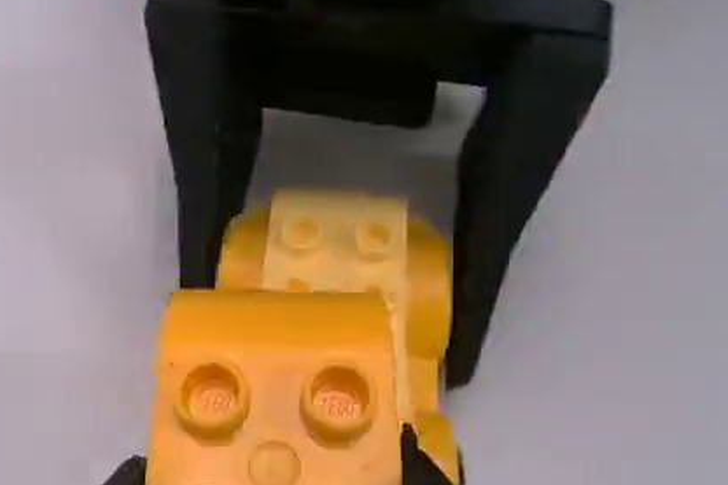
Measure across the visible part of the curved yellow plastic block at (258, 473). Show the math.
Actual size ≈ 3.1 cm
Edges: (147, 473), (399, 473)
Apparent size = 399 − 147 = 252 px
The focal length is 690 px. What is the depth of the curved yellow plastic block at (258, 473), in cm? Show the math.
Distance from the camera = focal length × actual size ÷ apparent size = 690 × 3.1 ÷ 252 = 8.5 cm
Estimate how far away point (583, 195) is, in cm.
21.0
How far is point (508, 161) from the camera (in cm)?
14.7
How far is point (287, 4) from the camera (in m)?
0.155
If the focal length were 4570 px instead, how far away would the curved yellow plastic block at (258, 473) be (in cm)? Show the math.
Distance from the camera = focal length × actual size ÷ apparent size = 4570 × 3.1 ÷ 252 = 56.2 cm
